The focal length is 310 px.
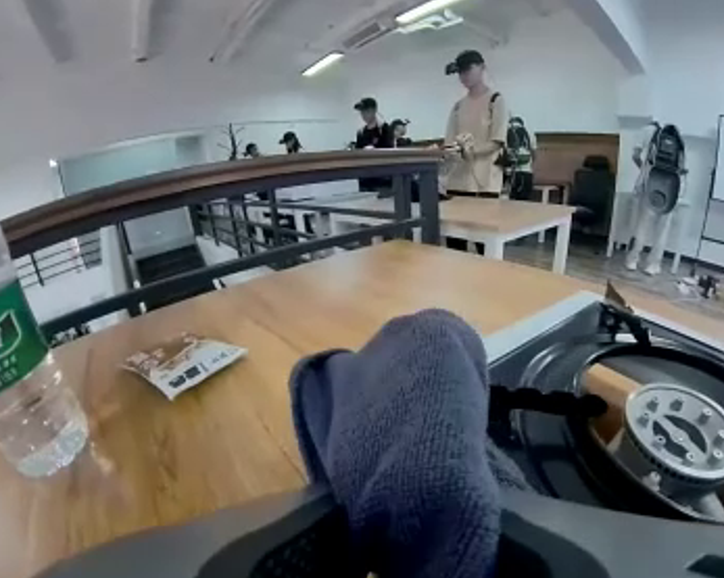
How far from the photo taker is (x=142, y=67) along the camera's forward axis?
146.96 inches

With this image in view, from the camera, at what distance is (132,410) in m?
0.271

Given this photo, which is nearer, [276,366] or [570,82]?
[276,366]

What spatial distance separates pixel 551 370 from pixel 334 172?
74.5cm

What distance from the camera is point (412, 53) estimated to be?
4.368m

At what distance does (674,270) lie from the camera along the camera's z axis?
2403 millimetres

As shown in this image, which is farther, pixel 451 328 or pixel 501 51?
pixel 501 51

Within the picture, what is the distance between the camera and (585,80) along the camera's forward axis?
2.859 metres

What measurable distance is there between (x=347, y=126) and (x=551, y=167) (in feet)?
11.742

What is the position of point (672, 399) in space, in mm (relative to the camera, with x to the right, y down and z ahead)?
(171, 57, 121)

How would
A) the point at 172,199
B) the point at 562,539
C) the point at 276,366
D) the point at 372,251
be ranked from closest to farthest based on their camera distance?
the point at 562,539 < the point at 276,366 < the point at 172,199 < the point at 372,251

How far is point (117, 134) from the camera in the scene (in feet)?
13.077

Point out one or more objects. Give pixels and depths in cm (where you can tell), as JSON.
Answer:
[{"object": "small packet", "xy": [182, 362], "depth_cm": 31.5}, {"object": "stove", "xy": [695, 416]}, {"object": "cloth", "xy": [414, 468]}]

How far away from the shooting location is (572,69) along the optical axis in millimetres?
2920

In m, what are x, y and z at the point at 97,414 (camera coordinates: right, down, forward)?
(-0.284, 0.124, 0.266)

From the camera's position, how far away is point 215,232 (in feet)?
13.871

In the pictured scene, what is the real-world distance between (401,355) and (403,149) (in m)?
0.936

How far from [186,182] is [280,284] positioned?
294 mm
